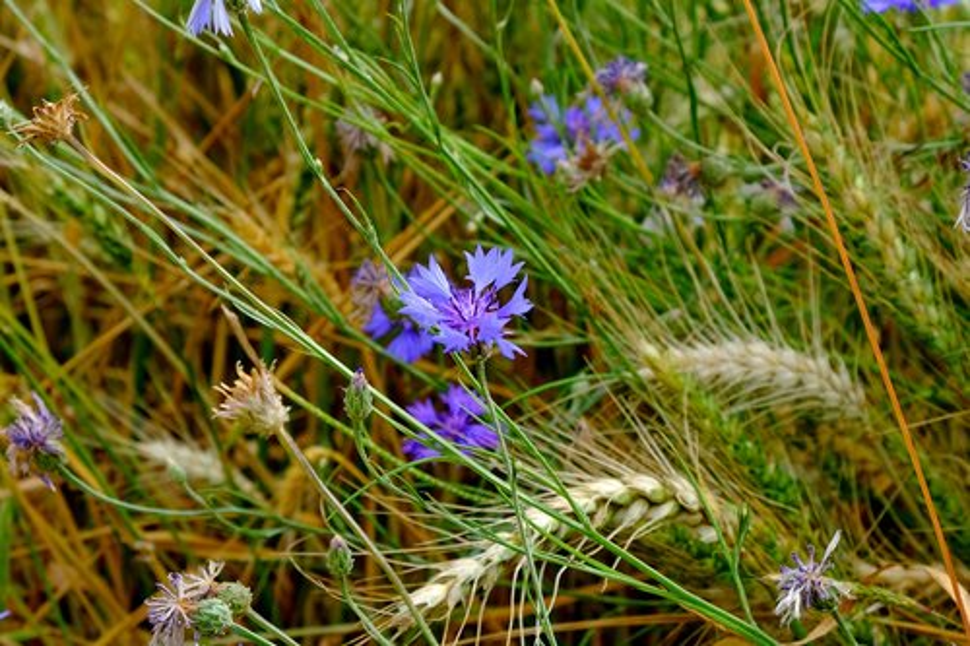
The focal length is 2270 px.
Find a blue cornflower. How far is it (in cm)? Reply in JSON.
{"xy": [468, 303], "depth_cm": 71.4}
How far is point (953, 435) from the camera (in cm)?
95.0
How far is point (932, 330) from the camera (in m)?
0.91
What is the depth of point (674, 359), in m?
0.91
